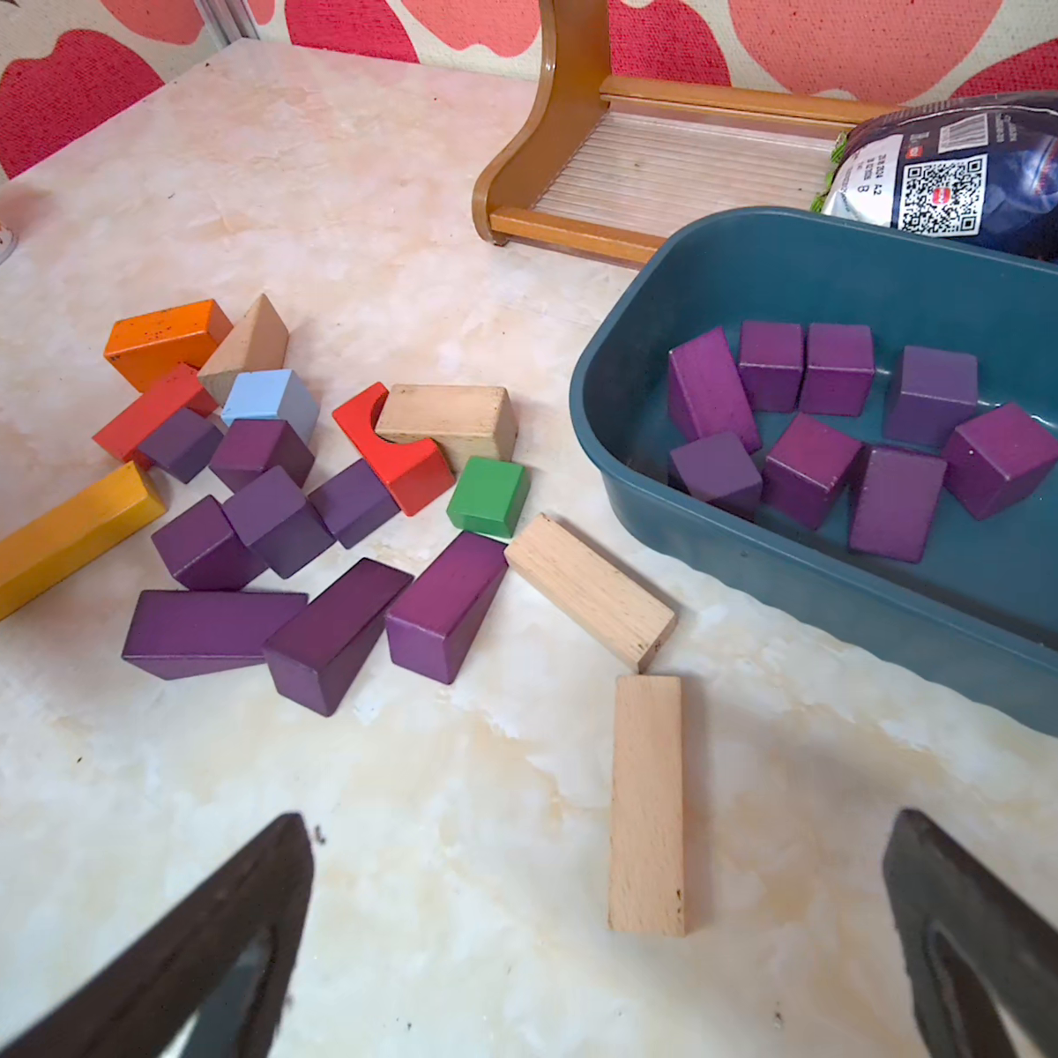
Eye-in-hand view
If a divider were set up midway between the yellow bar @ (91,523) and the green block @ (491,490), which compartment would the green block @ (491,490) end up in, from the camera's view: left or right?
right
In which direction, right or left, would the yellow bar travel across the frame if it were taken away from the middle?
left
